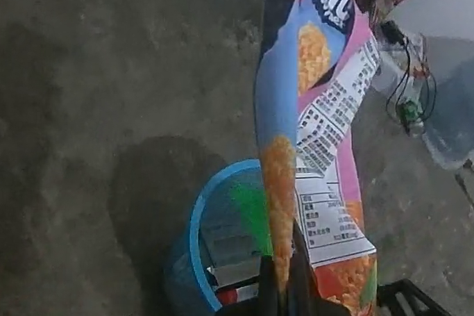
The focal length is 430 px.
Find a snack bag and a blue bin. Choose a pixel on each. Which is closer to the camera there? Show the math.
Snack bag: pixel (314, 106), depth ≈ 15.2 cm
Blue bin: pixel (218, 238), depth ≈ 50.4 cm
Depths: 15.2 < 50.4
Closer: snack bag
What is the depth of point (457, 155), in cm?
124.7
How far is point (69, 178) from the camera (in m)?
0.620
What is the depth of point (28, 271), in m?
0.525
